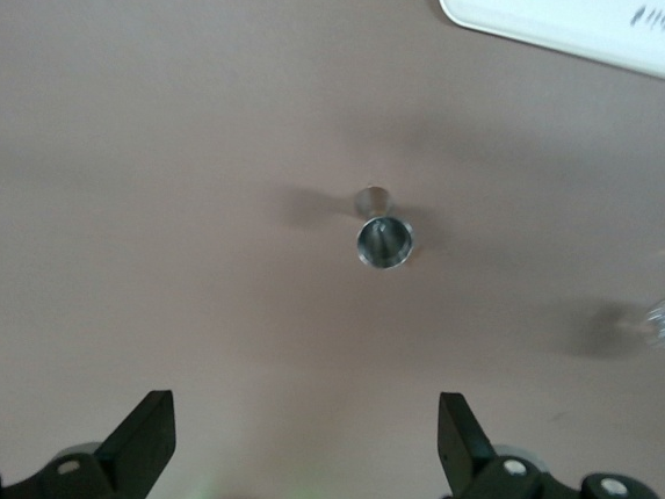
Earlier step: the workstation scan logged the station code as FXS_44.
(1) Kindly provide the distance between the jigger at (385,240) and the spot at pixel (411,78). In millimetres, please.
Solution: roughly 170 millimetres
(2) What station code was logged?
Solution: The station code logged was FXS_44.
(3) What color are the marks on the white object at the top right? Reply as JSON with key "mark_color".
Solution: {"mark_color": "dark gray"}
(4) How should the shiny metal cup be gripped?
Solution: Gently, around its sides
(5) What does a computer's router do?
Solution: Forwards data between networks
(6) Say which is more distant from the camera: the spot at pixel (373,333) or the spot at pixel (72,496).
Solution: the spot at pixel (373,333)
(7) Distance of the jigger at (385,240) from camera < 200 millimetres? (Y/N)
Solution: N
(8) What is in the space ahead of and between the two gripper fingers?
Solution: A shiny metal cup
